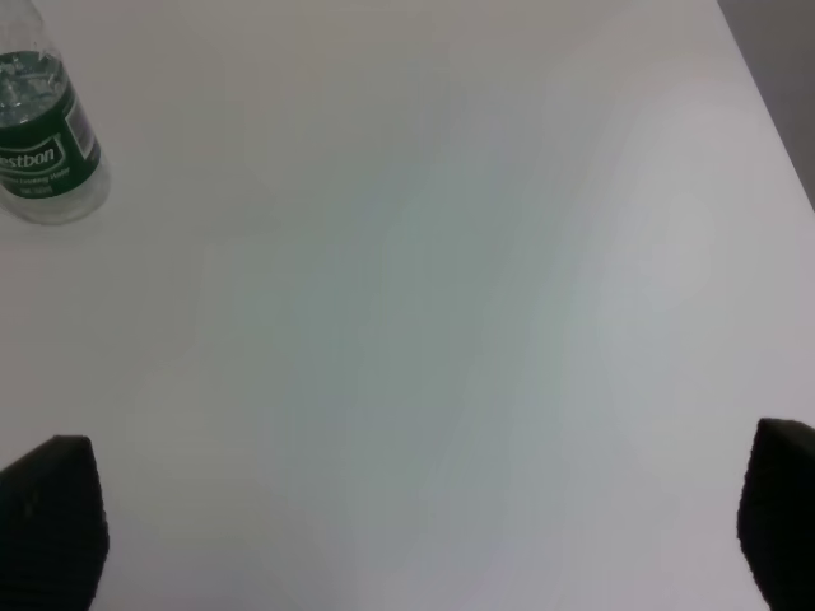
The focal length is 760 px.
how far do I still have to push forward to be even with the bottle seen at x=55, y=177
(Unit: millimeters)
261

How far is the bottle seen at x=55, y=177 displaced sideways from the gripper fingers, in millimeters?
167 to the left

